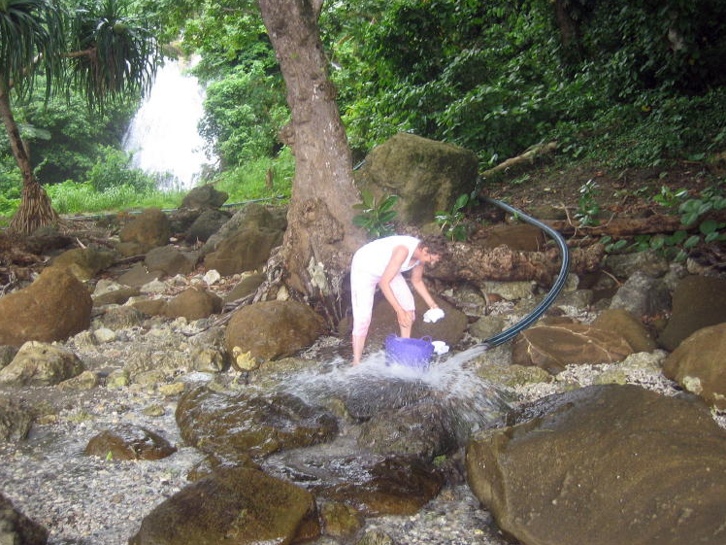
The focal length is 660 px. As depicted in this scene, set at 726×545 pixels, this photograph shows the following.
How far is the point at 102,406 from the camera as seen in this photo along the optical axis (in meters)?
4.45

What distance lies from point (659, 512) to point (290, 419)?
2.18m

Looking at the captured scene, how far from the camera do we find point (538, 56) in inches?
423

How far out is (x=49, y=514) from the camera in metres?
3.01

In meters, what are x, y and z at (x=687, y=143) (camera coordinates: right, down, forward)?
(3.75, -1.49, 7.65)

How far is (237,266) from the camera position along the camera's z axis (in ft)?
26.9

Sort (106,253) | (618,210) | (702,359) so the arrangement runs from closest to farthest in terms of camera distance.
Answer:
(702,359) → (618,210) → (106,253)

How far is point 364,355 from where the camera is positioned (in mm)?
5279

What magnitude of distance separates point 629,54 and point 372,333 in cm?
641

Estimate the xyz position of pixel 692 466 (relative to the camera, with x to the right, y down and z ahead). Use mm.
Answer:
(1306, 769, 2612)

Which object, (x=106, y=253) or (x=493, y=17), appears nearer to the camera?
(x=106, y=253)

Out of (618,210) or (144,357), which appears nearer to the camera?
(144,357)

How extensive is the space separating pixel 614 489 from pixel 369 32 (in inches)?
374

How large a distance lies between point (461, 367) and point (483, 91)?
526 centimetres

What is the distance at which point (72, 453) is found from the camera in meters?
3.72

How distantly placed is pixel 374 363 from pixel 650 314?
86.7 inches

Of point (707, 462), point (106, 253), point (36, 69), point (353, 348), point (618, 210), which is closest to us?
point (707, 462)

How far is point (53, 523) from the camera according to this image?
2.93 meters

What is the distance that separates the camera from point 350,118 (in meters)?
11.2

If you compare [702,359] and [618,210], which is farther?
[618,210]

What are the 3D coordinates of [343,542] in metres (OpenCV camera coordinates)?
(-0.09, 1.17, 2.84)

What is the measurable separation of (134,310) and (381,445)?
12.6ft

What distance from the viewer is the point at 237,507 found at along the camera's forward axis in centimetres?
282
